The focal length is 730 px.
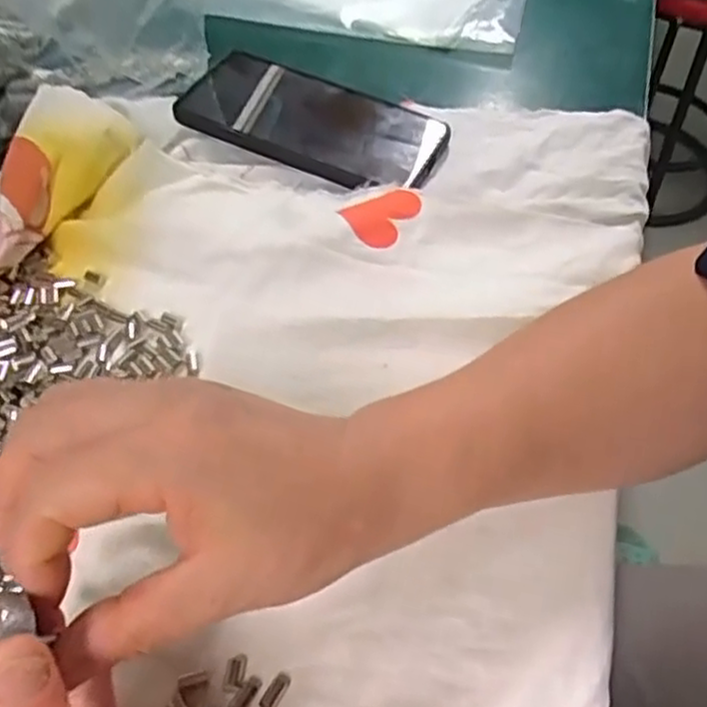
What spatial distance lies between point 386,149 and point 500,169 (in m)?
0.07

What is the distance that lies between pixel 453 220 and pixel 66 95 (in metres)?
0.23

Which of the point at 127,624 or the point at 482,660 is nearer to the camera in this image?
the point at 127,624

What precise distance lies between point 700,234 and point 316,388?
1.46m

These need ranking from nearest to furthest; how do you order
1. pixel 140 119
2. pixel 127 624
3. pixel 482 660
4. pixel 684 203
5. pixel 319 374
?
pixel 127 624
pixel 482 660
pixel 319 374
pixel 140 119
pixel 684 203

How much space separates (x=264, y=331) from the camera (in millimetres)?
370

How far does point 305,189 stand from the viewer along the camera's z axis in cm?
43.9

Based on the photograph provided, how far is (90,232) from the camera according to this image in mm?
417

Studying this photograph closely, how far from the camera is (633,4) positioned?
23.33 inches

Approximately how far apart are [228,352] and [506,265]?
156 mm

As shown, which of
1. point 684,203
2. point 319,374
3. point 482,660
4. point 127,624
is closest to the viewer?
point 127,624

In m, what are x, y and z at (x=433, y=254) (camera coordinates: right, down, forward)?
(0.045, -0.055, 0.401)

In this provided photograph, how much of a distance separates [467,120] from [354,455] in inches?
12.96

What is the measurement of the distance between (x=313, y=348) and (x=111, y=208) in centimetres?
15.4

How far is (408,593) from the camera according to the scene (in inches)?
11.14

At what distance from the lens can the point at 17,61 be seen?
1.515 feet

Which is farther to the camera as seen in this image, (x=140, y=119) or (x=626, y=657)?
(x=140, y=119)

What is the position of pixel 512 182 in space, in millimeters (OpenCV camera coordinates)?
(98, -104, 441)

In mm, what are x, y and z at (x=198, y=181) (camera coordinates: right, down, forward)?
(-91, -102, 444)

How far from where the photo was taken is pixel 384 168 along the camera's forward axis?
0.44 meters

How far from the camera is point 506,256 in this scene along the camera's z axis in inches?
15.69

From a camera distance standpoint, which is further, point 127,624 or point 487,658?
point 487,658

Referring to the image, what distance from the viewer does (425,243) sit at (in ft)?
1.33
